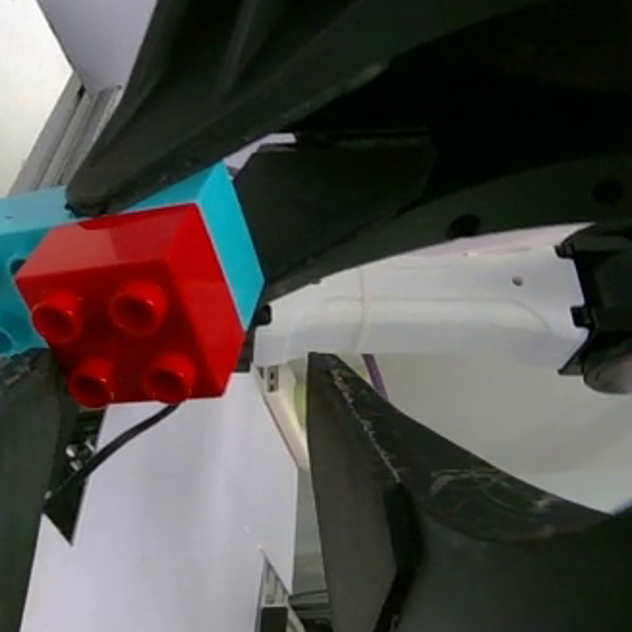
Panning which way, left or right, would be a mistake if you want the small red plastic lego brick @ (126, 290) centred in the shot?
Right.

If you guide a person facing the camera toward the small red plastic lego brick @ (126, 290) by clock directions, with 12 straight ahead, is it closer to 9 o'clock or 3 o'clock?
3 o'clock.

